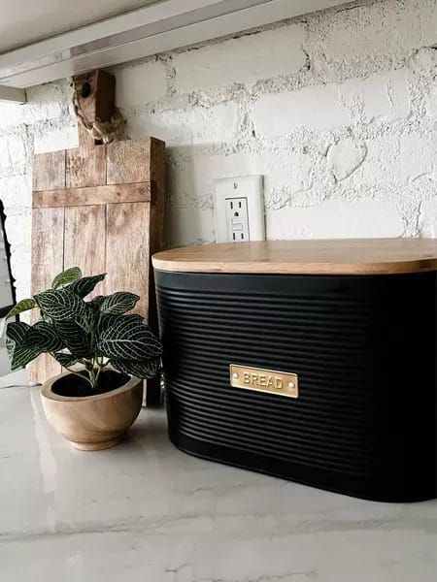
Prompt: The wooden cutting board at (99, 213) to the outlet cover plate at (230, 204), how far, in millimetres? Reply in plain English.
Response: The vector from the wooden cutting board at (99, 213) to the outlet cover plate at (230, 204) has a length of 202 mm.

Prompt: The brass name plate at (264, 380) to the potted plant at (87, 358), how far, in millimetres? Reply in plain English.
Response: The vector from the brass name plate at (264, 380) to the potted plant at (87, 358) has a length of 251 mm.

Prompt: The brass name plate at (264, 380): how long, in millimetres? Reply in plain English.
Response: The actual length of the brass name plate at (264, 380) is close to 82 mm.

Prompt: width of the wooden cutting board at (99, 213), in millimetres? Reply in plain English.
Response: The breadth of the wooden cutting board at (99, 213) is about 196 mm.

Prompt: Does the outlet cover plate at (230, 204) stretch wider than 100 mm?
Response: no

